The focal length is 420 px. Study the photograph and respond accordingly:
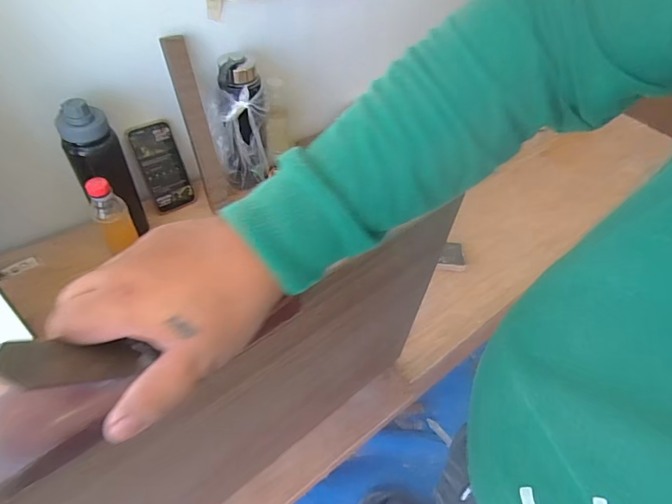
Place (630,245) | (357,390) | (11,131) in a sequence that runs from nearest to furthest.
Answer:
1. (630,245)
2. (357,390)
3. (11,131)

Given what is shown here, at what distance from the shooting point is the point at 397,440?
3.936 feet

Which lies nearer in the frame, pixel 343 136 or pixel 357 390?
pixel 343 136

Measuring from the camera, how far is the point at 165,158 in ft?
2.661

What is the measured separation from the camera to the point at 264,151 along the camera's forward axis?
84.6 centimetres

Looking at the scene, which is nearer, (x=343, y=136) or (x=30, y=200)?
(x=343, y=136)

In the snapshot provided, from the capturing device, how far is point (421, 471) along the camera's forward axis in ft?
3.717

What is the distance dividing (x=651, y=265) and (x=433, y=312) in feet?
1.808

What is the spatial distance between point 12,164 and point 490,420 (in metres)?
0.928

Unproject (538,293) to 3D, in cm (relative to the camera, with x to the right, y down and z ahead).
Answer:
(14.0, 2.9, 29.2)

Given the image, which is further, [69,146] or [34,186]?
[34,186]

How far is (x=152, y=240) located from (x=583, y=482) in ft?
0.814

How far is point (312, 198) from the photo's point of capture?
234mm

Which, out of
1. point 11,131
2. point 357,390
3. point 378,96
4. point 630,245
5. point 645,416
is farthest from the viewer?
point 11,131

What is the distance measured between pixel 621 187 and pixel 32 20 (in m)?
1.167

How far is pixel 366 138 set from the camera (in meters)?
0.245

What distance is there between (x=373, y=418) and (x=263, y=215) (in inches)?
18.53

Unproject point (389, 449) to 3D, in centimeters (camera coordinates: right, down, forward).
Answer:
(14.8, 55.0, 118.1)

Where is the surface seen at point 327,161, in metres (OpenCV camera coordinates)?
(-0.005, -0.053, 0.246)

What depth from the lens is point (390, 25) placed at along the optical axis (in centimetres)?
95.1

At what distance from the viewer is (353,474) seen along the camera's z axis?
1.118 metres

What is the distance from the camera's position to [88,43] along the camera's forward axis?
29.50 inches
